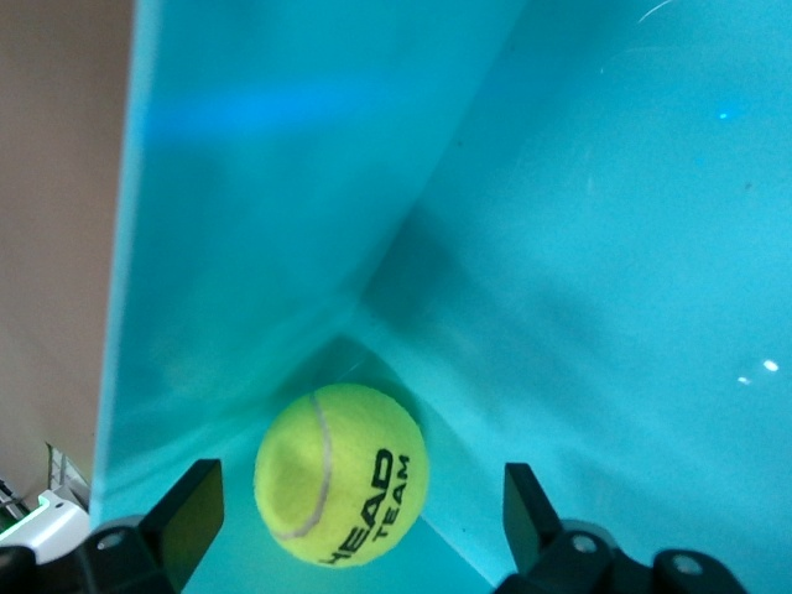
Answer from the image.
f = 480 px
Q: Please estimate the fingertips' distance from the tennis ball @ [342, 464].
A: 0.5 in.
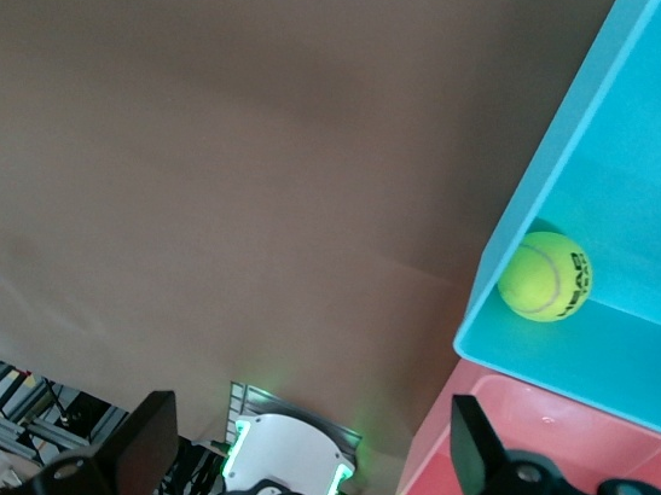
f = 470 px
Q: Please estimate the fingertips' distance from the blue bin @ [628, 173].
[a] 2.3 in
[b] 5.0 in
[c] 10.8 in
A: [c] 10.8 in
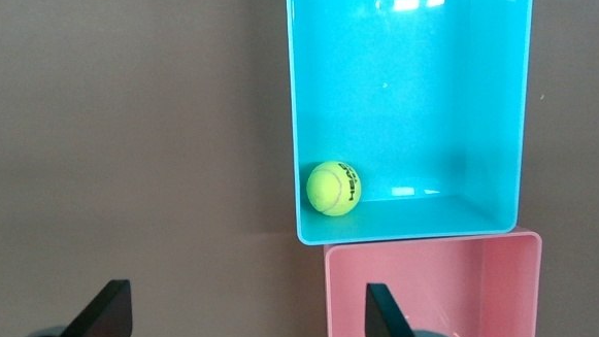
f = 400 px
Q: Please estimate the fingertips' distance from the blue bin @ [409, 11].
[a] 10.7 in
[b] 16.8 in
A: [b] 16.8 in
